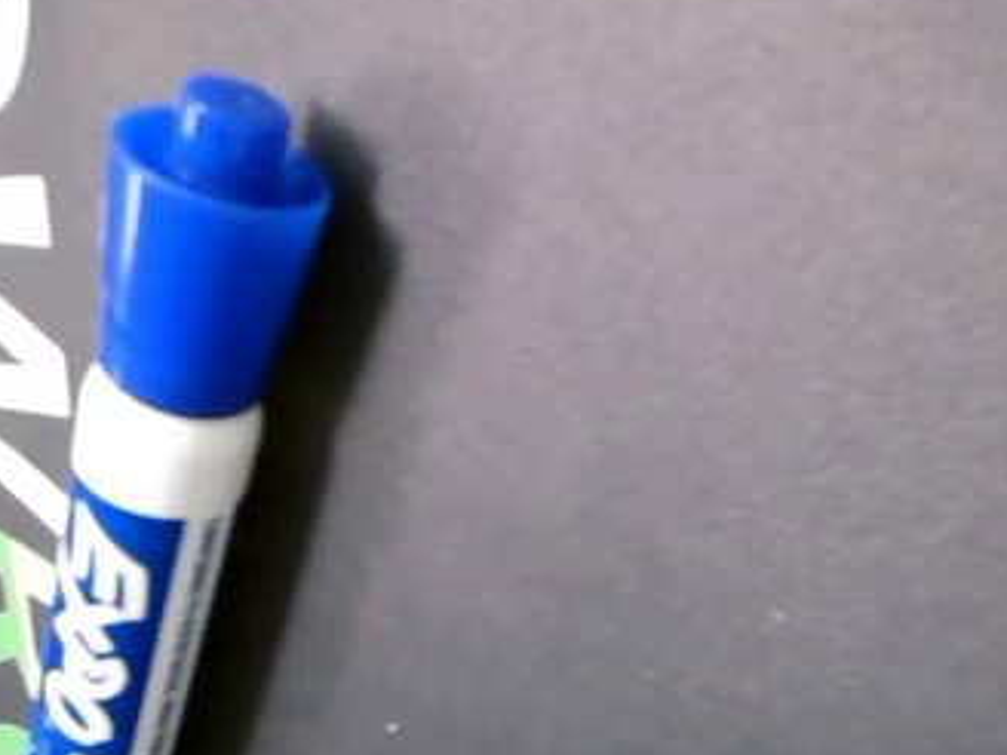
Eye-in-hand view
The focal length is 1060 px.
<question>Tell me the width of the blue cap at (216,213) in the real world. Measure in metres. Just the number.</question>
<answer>0.017</answer>
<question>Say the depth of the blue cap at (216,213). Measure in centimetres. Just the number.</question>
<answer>8.7</answer>
